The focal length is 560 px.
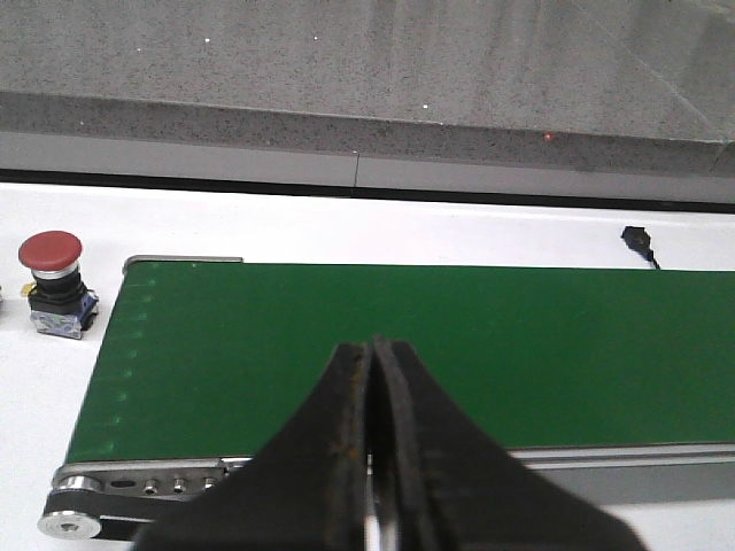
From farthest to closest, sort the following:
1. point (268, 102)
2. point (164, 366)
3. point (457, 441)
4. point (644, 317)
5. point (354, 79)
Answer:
point (354, 79) > point (268, 102) > point (644, 317) > point (164, 366) > point (457, 441)

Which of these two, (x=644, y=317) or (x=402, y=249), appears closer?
(x=644, y=317)

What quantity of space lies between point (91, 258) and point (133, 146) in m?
0.124

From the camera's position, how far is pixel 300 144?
551 mm

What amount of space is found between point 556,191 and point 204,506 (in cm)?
61.7

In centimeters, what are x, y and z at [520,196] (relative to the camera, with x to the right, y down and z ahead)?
(17.0, -5.9, 62.8)

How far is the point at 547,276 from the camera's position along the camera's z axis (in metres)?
0.430

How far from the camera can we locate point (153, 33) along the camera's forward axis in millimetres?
624

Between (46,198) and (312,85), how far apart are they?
27.8cm

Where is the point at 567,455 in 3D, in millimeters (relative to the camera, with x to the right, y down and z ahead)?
(113, 117, 323)

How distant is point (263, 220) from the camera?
55.3cm

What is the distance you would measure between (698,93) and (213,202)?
1.903 ft

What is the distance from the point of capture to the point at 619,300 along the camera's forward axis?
1.371ft

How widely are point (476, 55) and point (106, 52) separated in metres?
0.415

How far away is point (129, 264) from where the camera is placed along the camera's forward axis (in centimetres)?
39.0

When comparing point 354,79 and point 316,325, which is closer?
point 316,325

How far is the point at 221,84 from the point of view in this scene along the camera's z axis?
551mm

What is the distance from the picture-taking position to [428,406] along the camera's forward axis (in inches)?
3.47

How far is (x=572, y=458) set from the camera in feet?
1.067

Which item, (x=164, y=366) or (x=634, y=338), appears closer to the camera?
(x=164, y=366)

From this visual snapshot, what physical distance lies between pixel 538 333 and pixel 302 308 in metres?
0.160

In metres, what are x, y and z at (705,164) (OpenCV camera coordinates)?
(0.356, -0.090, 0.599)

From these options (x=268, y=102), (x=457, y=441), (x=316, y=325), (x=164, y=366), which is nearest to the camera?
(x=457, y=441)
